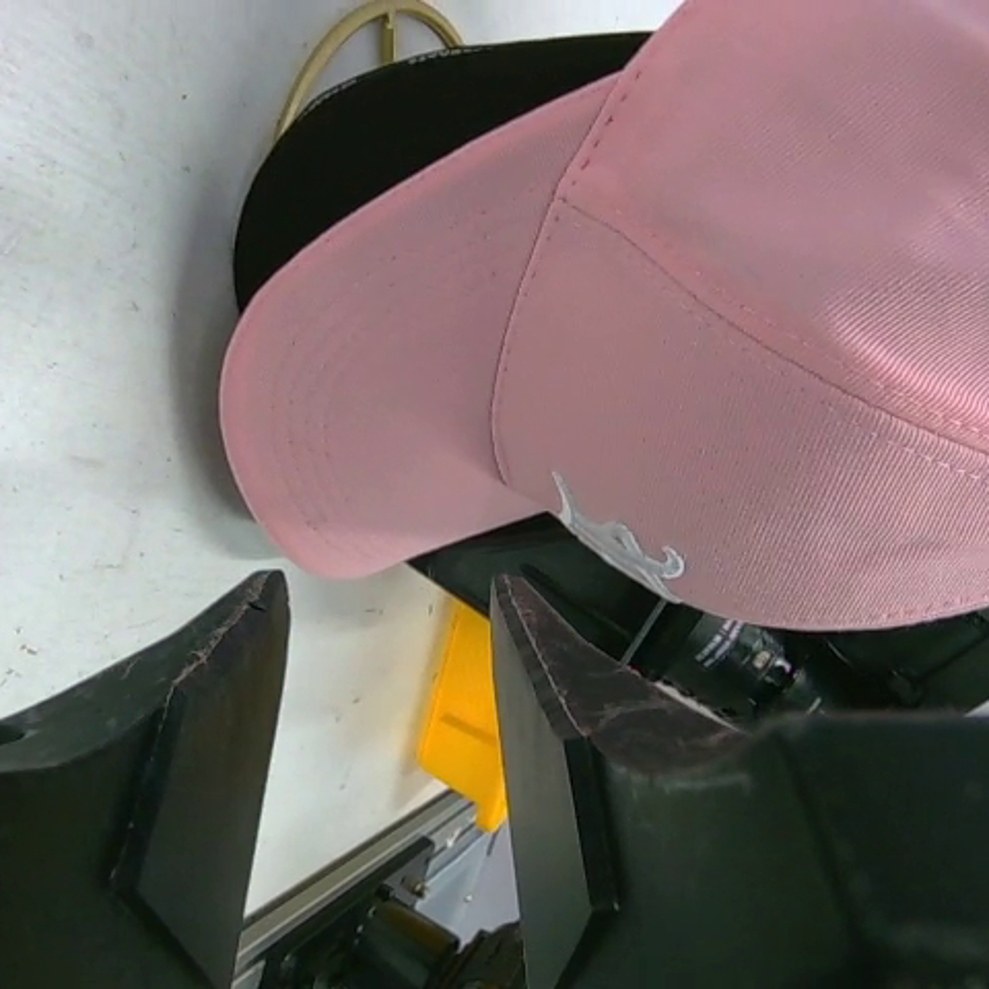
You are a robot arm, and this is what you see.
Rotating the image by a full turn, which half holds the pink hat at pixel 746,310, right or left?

right

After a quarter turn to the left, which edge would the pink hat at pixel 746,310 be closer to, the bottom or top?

top

